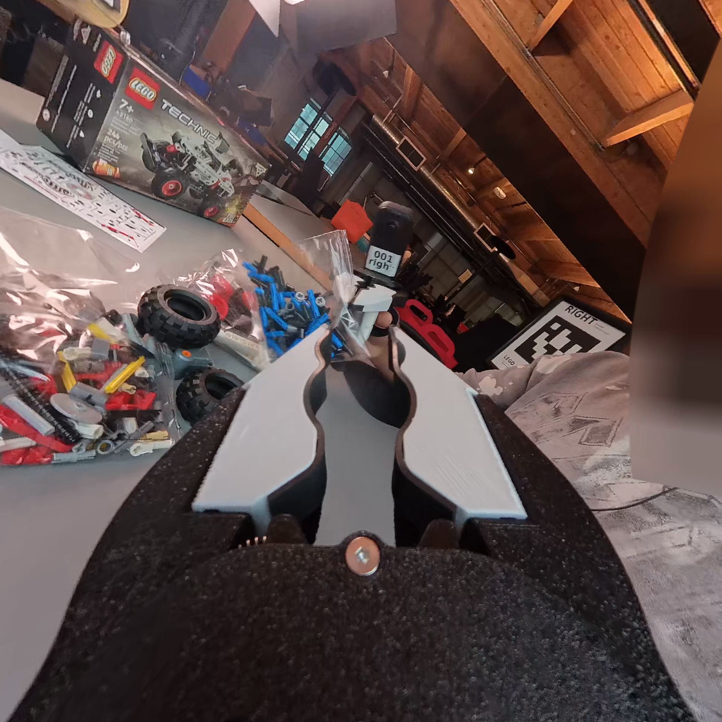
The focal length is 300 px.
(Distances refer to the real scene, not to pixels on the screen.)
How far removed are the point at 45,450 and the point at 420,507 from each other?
0.178 metres

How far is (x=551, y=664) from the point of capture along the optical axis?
0.134 feet

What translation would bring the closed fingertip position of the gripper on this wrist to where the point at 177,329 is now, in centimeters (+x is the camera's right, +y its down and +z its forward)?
(-13.1, -0.8, 6.3)

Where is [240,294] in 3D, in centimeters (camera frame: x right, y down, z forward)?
(-13.8, -7.6, 34.7)

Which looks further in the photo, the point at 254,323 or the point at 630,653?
the point at 254,323

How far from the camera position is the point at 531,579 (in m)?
0.052

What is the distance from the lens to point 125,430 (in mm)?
171

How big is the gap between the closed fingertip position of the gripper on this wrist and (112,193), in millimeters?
428

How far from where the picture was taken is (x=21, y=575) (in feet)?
0.387

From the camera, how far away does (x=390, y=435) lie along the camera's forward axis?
1.452 ft

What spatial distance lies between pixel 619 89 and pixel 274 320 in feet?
14.986

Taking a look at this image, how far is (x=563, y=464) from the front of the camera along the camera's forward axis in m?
0.297

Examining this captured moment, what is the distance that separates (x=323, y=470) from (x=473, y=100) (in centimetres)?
448.6

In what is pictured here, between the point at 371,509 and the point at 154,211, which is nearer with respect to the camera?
the point at 371,509

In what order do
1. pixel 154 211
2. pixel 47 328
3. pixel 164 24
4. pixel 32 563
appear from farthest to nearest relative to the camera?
pixel 164 24
pixel 154 211
pixel 47 328
pixel 32 563

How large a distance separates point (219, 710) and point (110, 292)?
25.3cm

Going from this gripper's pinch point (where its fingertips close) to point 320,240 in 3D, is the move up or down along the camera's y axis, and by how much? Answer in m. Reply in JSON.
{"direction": "up", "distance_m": 0.062}

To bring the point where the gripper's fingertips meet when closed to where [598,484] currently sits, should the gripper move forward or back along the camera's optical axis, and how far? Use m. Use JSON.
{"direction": "forward", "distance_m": 0.110}

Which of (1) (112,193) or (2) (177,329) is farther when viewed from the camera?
(1) (112,193)

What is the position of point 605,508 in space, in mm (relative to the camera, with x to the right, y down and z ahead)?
(198, 120, 245)

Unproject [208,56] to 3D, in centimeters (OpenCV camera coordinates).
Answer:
(-140.6, -281.3, 279.9)

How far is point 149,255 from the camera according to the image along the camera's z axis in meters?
0.336

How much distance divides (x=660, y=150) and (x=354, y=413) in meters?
4.653

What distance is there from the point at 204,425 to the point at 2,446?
0.410 ft

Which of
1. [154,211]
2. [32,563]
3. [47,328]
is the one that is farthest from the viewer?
[154,211]

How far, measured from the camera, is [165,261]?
35.3cm

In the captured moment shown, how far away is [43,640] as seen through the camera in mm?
111
